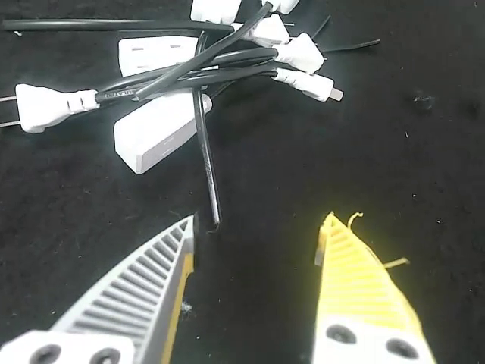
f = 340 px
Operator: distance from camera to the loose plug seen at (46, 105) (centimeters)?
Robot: That's 17.5 cm.
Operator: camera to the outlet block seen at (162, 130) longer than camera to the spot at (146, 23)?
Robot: no
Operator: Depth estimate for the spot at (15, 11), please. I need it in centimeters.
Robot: I'd estimate 20.9 cm.
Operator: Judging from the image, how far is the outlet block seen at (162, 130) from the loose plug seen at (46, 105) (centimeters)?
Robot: It comes to 6.1 cm.
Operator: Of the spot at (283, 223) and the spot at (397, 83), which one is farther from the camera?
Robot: The spot at (397, 83).
